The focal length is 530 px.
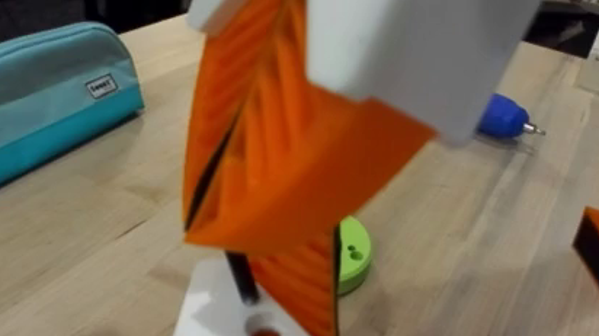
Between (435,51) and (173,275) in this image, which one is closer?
(435,51)

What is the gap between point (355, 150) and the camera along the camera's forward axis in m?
0.076

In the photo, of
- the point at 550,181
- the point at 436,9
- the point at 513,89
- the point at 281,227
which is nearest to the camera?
the point at 436,9

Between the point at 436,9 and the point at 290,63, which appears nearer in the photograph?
the point at 436,9

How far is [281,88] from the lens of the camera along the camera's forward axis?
0.093m

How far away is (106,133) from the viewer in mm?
530

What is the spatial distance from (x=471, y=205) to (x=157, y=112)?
0.335m

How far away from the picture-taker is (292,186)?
0.080m

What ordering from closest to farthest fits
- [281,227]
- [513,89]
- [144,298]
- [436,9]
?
[436,9] → [281,227] → [144,298] → [513,89]

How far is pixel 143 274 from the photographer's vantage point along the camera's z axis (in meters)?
0.381

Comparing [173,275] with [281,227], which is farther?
[173,275]

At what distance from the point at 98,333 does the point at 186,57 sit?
437mm

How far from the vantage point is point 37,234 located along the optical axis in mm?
406

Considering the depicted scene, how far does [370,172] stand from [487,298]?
34.4 centimetres

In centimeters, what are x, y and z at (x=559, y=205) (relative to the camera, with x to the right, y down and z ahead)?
(24.9, 3.6, 49.2)

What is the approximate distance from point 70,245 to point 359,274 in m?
0.214

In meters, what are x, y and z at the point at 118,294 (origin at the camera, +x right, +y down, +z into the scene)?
(-0.123, 0.086, 0.364)

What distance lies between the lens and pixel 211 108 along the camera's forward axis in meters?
0.113

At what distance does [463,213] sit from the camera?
1.539ft

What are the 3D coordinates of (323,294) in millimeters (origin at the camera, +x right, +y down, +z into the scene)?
(5, 25, 103)

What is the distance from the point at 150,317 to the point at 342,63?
0.321 metres

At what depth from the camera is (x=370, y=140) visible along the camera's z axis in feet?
0.246

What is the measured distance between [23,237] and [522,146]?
0.494m
